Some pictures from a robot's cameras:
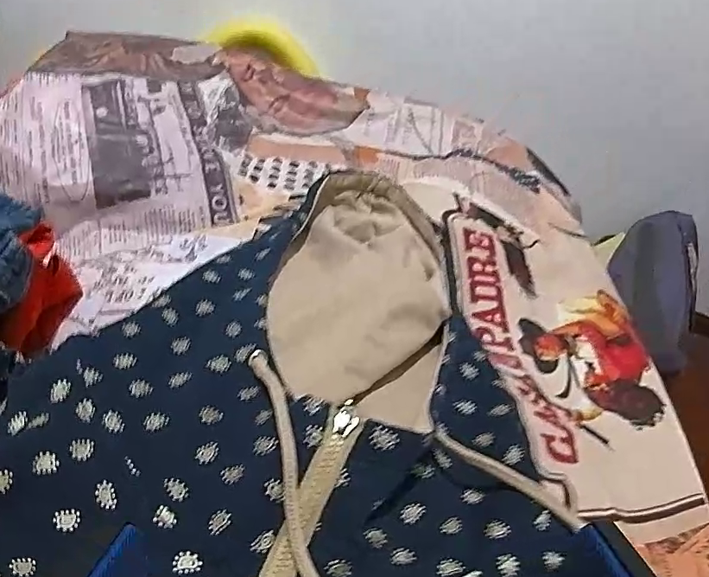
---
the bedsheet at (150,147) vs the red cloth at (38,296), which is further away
bedsheet
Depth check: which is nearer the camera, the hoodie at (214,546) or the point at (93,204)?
hoodie at (214,546)
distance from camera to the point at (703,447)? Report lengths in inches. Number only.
45
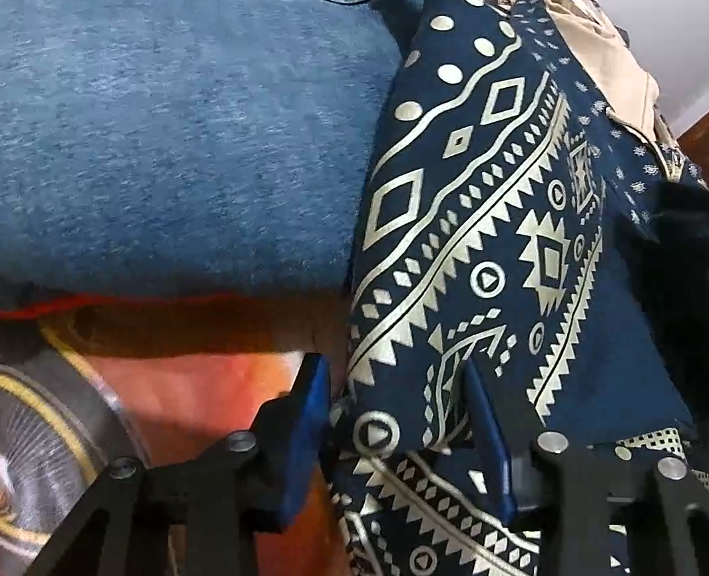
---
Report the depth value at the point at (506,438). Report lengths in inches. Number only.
3
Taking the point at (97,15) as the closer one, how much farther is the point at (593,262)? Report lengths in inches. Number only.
3
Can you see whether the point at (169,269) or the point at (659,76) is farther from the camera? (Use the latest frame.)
point at (659,76)
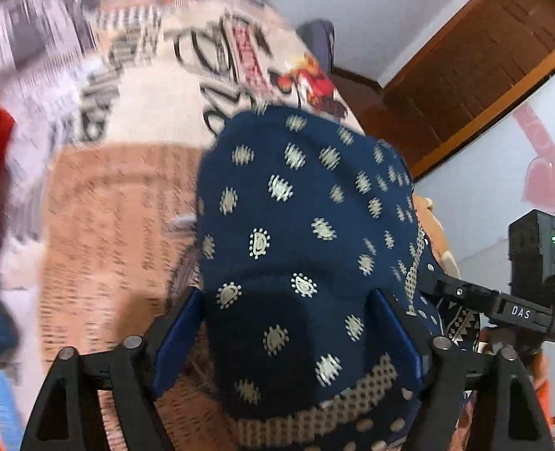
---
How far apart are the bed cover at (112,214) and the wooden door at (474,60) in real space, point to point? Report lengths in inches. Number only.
80
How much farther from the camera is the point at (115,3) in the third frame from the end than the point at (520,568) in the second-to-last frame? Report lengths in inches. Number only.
43
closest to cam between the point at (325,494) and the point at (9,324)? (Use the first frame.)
point at (325,494)
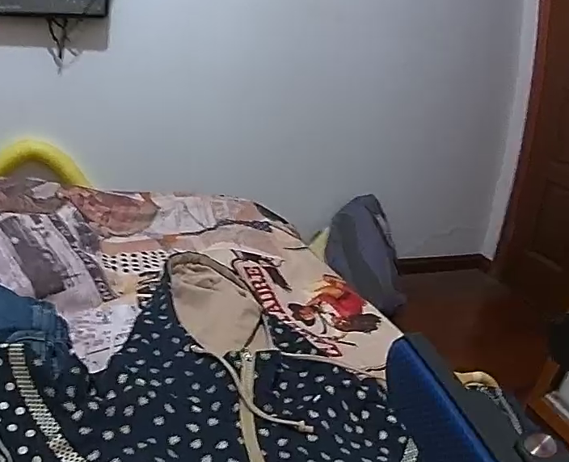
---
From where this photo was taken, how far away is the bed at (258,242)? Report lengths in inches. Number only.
37
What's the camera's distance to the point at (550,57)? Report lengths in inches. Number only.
78
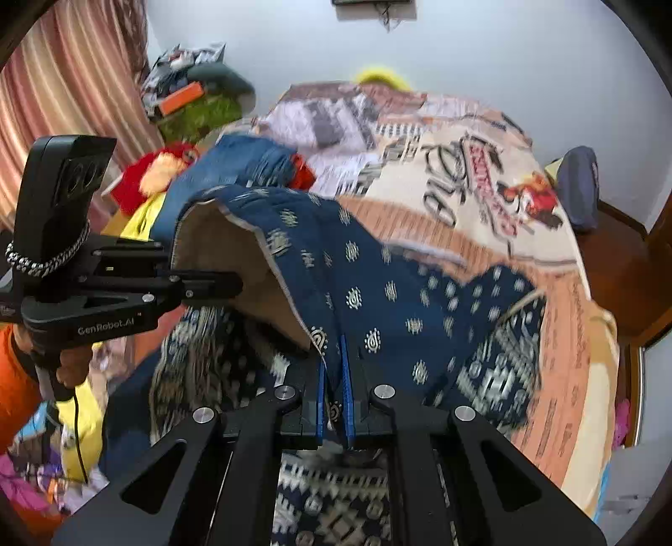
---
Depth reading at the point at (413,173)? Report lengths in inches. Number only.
15
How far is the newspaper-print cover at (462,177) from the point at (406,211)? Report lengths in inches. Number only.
8
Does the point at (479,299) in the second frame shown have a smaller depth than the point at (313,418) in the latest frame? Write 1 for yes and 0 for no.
0
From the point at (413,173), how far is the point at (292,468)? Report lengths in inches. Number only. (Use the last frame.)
17
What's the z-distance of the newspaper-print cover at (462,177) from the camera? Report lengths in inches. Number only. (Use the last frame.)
17
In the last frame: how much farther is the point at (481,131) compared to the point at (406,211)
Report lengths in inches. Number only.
5
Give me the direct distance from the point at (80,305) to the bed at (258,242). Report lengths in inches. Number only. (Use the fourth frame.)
14
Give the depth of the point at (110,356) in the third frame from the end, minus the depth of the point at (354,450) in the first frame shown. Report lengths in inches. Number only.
-7
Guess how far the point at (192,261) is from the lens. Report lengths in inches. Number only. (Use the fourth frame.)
31
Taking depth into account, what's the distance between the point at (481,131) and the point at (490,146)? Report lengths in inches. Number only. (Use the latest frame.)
2
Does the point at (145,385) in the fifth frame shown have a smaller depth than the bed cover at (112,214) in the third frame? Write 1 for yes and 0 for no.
0
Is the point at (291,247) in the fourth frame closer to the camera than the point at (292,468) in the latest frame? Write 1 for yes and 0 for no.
0
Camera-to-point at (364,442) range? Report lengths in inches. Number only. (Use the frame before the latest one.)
20
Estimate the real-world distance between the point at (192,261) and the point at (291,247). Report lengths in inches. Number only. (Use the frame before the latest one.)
10
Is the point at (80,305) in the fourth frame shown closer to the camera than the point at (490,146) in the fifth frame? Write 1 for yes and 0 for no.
0
